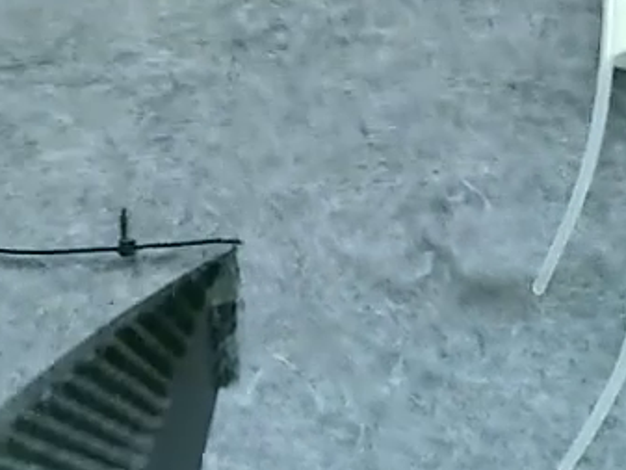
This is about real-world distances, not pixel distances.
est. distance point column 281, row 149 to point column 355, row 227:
31 millimeters.
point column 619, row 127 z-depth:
221 millimeters.
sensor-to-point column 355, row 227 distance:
233 millimeters.
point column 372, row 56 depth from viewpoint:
233 millimeters.
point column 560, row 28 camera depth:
224 millimeters.
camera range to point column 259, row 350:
237 millimeters.
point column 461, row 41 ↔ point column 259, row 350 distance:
102 millimeters.
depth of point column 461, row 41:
229 millimeters.
